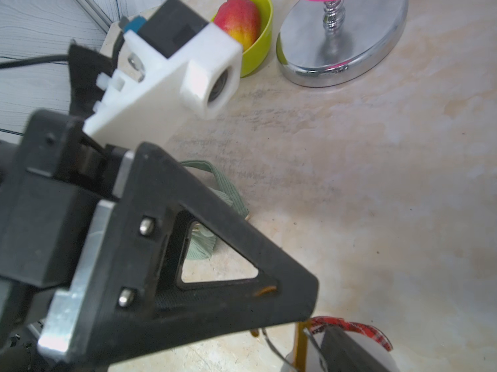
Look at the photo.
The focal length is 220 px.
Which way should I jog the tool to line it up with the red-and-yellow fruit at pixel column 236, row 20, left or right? Pretty sure it's right.
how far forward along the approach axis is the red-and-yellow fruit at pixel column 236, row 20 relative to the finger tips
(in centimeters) The red-and-yellow fruit at pixel column 236, row 20 is 29.8 cm ahead.
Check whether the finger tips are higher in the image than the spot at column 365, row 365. Yes.
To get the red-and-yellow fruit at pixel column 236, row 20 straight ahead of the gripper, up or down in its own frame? It's up.
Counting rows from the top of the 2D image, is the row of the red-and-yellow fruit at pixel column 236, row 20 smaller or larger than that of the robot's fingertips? The row number is smaller for the red-and-yellow fruit at pixel column 236, row 20.
